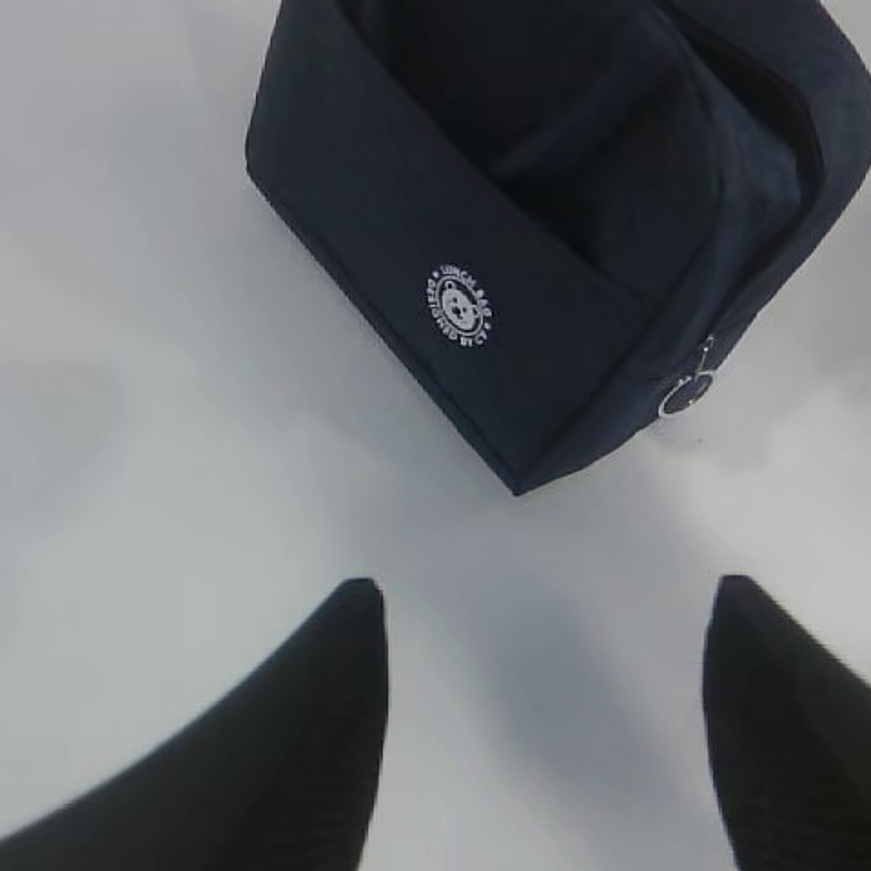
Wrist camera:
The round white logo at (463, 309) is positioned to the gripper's left.
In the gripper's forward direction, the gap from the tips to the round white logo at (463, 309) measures 232 mm.
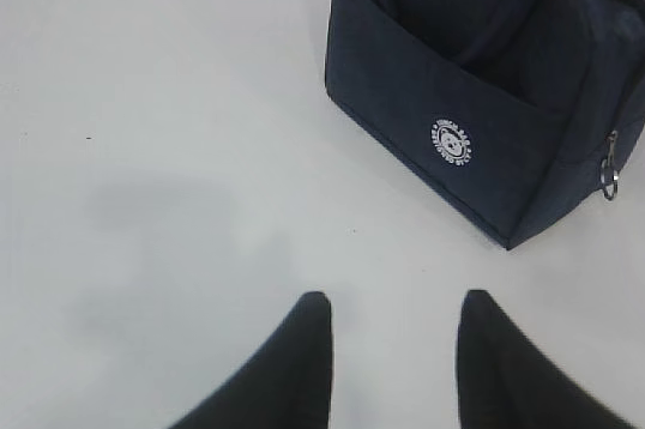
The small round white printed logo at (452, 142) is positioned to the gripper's right.
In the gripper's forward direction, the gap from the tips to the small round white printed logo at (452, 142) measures 264 mm.
